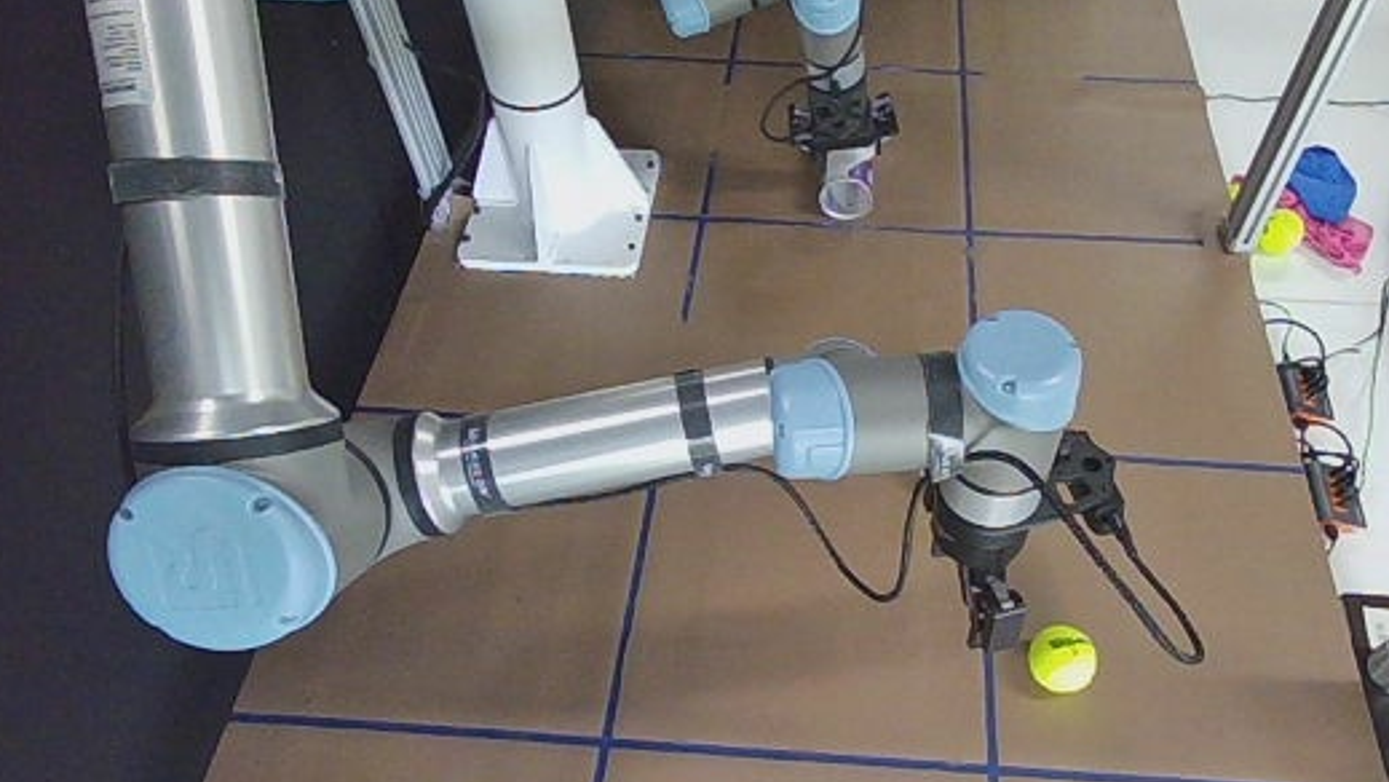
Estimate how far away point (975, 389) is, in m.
0.60
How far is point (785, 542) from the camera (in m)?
1.16
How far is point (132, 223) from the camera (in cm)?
55.9
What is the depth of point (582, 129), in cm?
133.7
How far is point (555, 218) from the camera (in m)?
1.40
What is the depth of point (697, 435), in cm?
72.9
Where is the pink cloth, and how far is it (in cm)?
(1350, 239), 158.0 cm
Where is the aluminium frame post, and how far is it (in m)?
(1320, 79), 1.201 m
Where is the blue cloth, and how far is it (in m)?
(1323, 183), 1.647 m
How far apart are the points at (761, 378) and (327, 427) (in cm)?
29.3
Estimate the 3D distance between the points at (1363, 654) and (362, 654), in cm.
109.7
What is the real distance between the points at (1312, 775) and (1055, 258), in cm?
76.5
